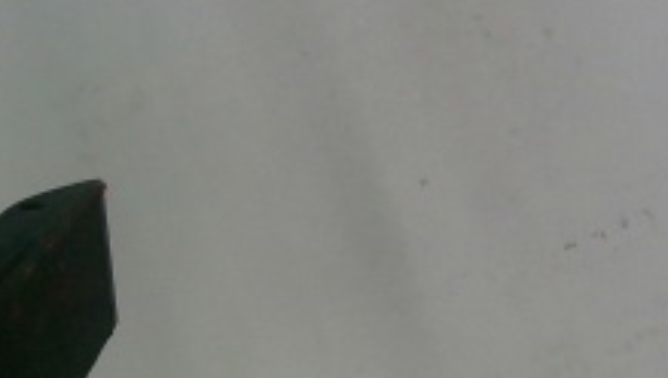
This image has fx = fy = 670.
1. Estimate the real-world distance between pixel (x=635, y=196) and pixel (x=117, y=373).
about 7.4 inches
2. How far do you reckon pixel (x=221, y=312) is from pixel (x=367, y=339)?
about 2.0 inches
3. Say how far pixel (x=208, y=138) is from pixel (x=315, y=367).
about 3.4 inches
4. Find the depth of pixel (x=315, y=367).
about 9.2 inches
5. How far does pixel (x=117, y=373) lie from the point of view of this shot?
about 9.1 inches
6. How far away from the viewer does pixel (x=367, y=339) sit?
about 9.1 inches
